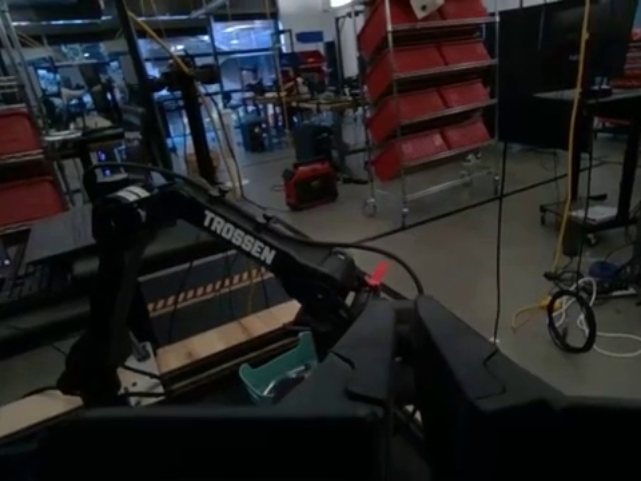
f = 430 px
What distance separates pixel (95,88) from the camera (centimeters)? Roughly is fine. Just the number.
335

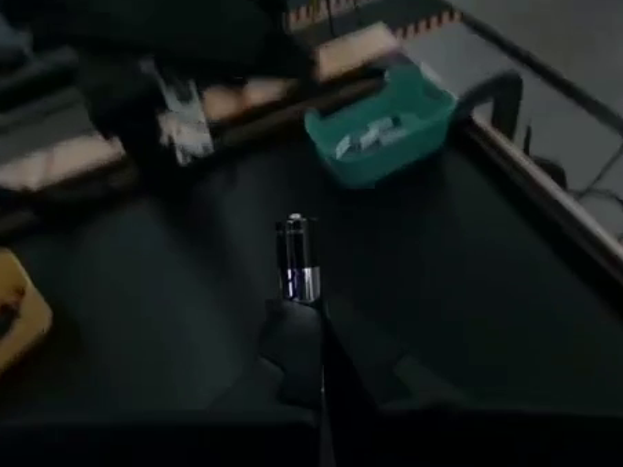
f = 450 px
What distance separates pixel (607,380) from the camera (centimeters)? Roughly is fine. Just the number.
36

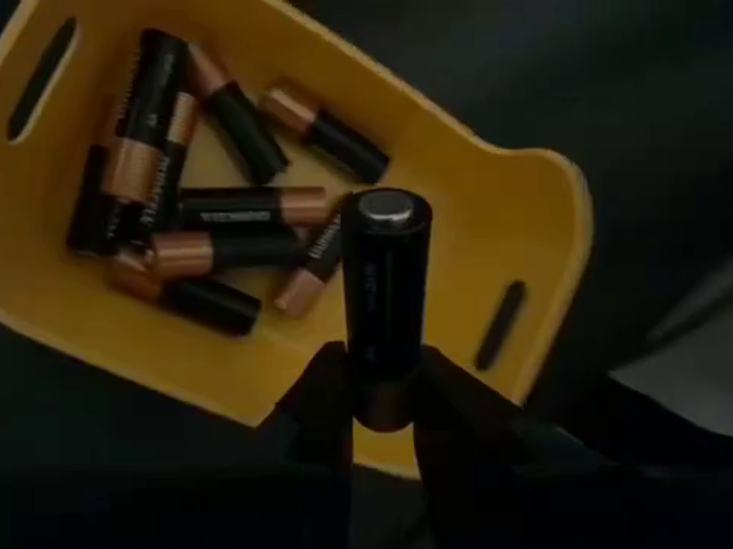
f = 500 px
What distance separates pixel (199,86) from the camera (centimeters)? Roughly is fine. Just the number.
15

